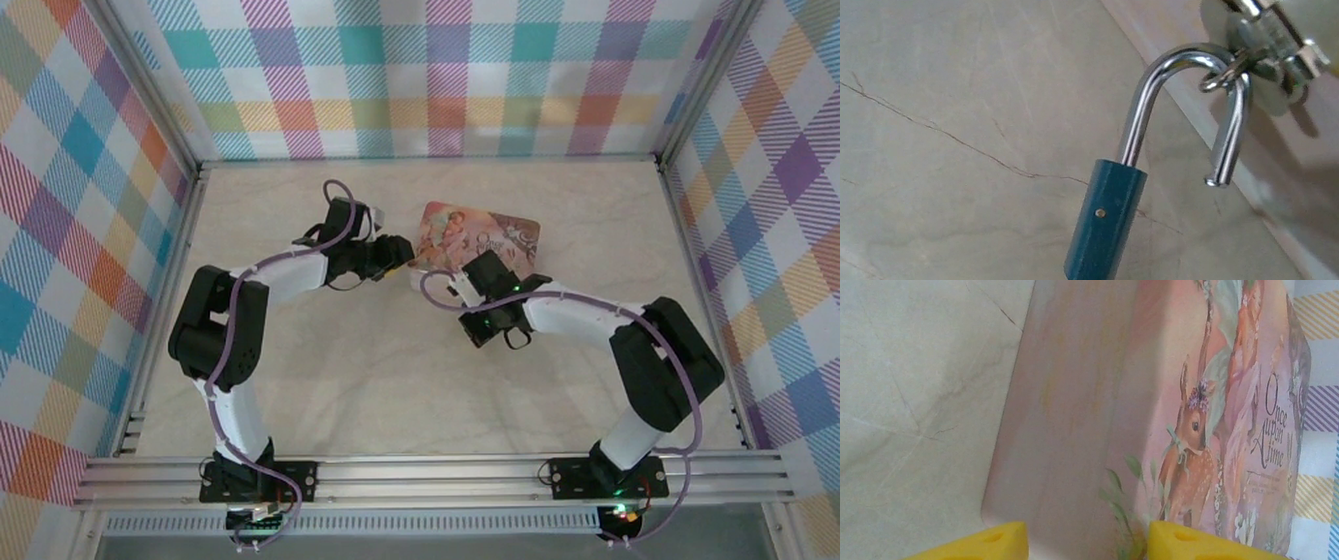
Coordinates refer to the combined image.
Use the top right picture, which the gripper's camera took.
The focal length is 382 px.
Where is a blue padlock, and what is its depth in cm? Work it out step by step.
Pixel: (1105, 224)
Opposite edges: (1079, 218), (1128, 233)
Size in the image = sqrt((1128 - 1079)**2 + (233 - 218)**2) = 51 px
Real size ~ 1.1 cm
Distance = focal length * real size / size in the image = 382 * 1.1 / 51 = 8.2 cm
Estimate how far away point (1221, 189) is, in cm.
11.8
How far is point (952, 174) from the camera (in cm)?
12.0
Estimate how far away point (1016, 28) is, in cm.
11.8
